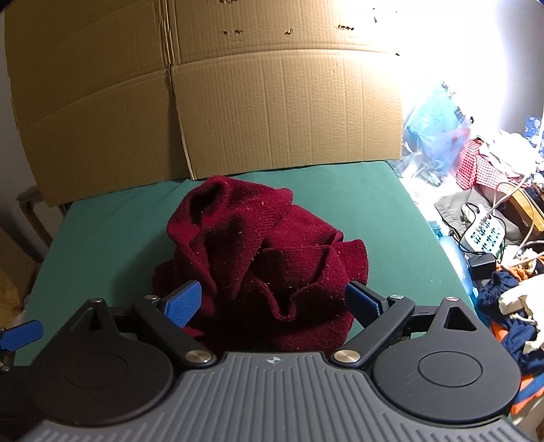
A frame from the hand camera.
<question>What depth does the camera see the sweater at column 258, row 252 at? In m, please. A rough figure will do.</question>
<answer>0.25 meters</answer>
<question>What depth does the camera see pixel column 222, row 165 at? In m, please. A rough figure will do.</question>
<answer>0.51 meters</answer>
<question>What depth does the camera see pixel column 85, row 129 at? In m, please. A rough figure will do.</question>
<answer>0.42 meters</answer>
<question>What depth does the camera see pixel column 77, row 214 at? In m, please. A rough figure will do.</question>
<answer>0.50 meters</answer>
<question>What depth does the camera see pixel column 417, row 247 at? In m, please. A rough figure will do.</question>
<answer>0.38 meters</answer>
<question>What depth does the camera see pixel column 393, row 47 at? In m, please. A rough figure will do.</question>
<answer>0.38 meters</answer>
